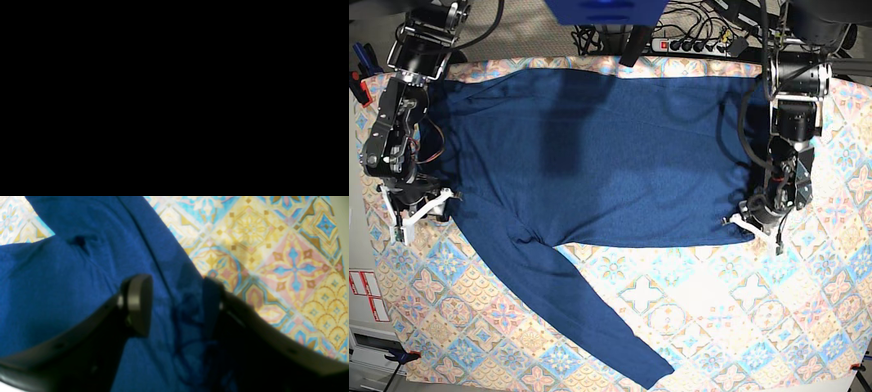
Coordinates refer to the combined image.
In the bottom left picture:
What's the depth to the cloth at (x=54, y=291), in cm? 21.8 centimeters.
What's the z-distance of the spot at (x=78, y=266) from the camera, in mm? 220 millimeters.
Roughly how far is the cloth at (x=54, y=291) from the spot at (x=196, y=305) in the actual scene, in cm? 20.9 centimeters.
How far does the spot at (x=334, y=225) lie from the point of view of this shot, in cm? 23.3 centimeters.
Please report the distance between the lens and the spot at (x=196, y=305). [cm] 20.8 centimeters.
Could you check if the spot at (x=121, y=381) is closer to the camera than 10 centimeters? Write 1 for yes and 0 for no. 0
